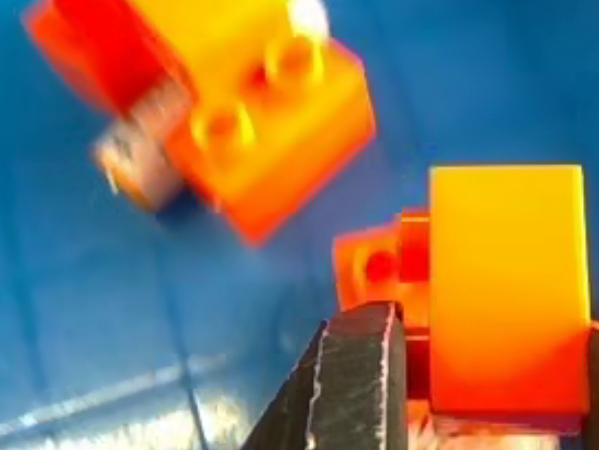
Q1. Between point (360, 374) and point (64, 295), how much farther out is the latter? Use cm. Format: JSON
A1. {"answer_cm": 7.4}

Q2. Straight-line distance, the small orange brick located at (507, 293) to point (507, 420)? Use cm. Format: JSON
A2. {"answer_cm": 1.5}

Q3. Say whether the small orange brick located at (507, 293) is located less than 7 cm from the camera that shot this. Format: JSON
A3. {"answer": false}

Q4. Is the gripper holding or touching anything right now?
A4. Yes, it seems to have a yellow-orange block between its dark fingers.

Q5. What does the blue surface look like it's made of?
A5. It looks like a smooth, shiny sheet, probably plastic, with creases or lines across it.

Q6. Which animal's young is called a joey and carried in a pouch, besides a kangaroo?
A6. A koala, for one.

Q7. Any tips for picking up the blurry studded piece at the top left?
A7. Wait for a sharp view, then grip its flat sides.

